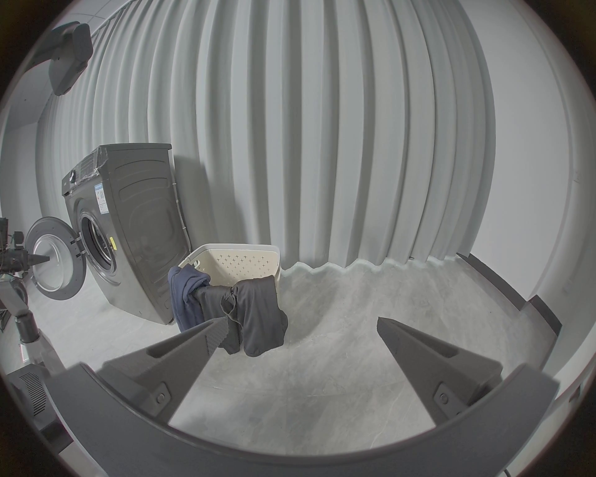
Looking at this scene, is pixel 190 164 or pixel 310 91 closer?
pixel 310 91

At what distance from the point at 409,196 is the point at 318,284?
812 millimetres

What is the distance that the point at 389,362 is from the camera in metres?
0.493

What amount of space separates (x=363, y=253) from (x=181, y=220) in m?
1.176

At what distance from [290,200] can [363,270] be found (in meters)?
0.692

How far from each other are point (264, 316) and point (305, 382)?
321 mm

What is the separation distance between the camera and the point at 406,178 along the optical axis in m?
0.859

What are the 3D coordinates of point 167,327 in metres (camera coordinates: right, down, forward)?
(-0.663, 0.452, 0.607)

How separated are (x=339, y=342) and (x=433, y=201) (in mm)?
1052

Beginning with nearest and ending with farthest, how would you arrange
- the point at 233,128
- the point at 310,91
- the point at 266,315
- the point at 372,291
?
1. the point at 266,315
2. the point at 310,91
3. the point at 233,128
4. the point at 372,291

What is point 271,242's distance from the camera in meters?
1.046

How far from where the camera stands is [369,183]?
904 millimetres

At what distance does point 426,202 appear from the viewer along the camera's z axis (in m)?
0.905

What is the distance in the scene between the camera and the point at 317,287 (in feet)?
3.088

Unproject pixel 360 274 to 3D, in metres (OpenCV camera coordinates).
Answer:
(0.423, 0.247, 1.038)

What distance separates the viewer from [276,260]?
67.6cm

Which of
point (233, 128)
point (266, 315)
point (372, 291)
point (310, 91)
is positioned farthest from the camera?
point (372, 291)

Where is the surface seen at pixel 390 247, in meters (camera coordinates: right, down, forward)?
(0.676, 0.072, 1.089)

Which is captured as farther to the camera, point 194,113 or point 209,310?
point 194,113

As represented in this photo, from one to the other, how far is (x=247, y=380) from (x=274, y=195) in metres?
0.880

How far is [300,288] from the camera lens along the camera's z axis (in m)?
0.931

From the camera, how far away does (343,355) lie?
1.805ft

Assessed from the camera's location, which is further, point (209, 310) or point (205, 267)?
point (205, 267)
